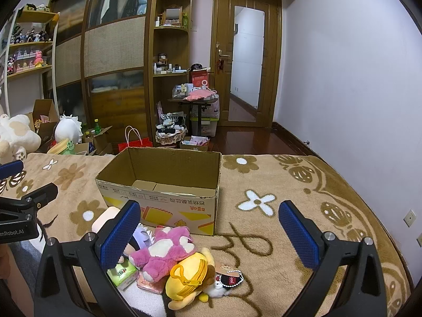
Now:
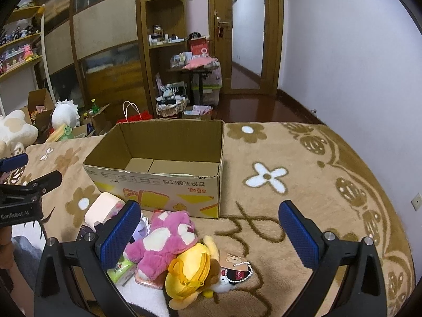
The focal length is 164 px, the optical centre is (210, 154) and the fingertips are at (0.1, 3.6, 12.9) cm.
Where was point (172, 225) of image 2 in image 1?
[174, 237]
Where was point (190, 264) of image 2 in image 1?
[190, 268]
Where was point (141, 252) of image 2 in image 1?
[146, 258]
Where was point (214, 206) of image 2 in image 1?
[211, 223]
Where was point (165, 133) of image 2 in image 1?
[168, 160]
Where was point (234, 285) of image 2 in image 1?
[227, 290]
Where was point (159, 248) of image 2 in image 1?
[163, 254]
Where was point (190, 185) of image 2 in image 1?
[192, 204]
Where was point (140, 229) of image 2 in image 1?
[145, 239]
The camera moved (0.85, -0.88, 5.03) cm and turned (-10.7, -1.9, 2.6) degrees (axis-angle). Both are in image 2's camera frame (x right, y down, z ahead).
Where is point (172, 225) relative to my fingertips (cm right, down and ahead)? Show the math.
Same point in image 1: (174, 237)
Lens distortion: too large to triangulate
Depth: about 20.7 cm
Right of the camera: about -5.2 cm
Down from the camera: about 9.8 cm
From the fingertips = (right, down, depth) - fingertips = (-5.2, 9.8, 20.7) - (0.1, 3.6, 12.9) = (-5.3, 6.2, 7.8) cm
Would the fingertips close on that exact spot? no
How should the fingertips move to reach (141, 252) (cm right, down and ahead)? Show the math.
Same point in image 1: (146, 258)
Lens distortion: too large to triangulate
Depth: about 17.0 cm
Right of the camera: about -8.9 cm
Down from the camera: about 12.6 cm
From the fingertips = (right, down, depth) - fingertips = (-8.9, 12.6, 17.0) - (0.1, 3.6, 12.9) = (-9.0, 9.0, 4.1) cm
Would the fingertips close on that exact spot? no
